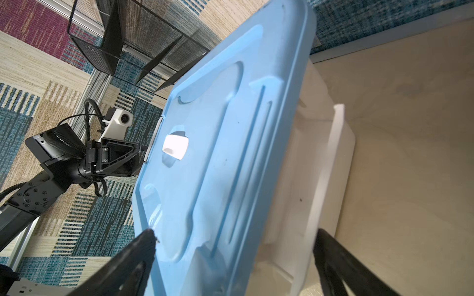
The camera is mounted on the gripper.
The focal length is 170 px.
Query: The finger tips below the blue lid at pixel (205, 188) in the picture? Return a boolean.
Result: true
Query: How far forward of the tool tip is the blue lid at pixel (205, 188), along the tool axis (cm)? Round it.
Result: 3 centimeters
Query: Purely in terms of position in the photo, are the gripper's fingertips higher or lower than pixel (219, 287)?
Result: higher
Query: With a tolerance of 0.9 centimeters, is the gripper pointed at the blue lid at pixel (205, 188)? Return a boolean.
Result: false
